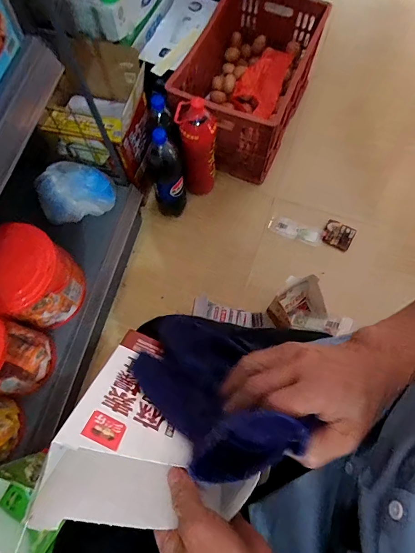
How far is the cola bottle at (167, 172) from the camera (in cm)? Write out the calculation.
Edge pixels: (158, 127), (173, 217)
Physical size ≈ 23.2 cm
Apparent size = √((173 − 158)² + (217 − 127)²) = 91 px
Focal length ≈ 340 px
Distance from the camera = focal length × physical size ÷ apparent size = 340 × 23.2 ÷ 91 = 86.7 cm
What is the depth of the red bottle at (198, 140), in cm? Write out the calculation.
Edge pixels: (191, 98), (208, 193)
Physical size ≈ 25.5 cm
Apparent size = √((208 − 191)² + (193 − 98)²) = 97 px
Distance from the camera = focal length × physical size ÷ apparent size = 340 × 25.5 ÷ 97 = 89.4 cm
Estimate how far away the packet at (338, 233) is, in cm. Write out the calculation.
Edge pixels: (323, 228), (352, 241)
Physical size ≈ 9.0 cm
Apparent size = √((352 − 323)² + (241 − 228)²) = 32 px
Distance from the camera = focal length × physical size ÷ apparent size = 340 × 9.0 ÷ 32 = 95.6 cm
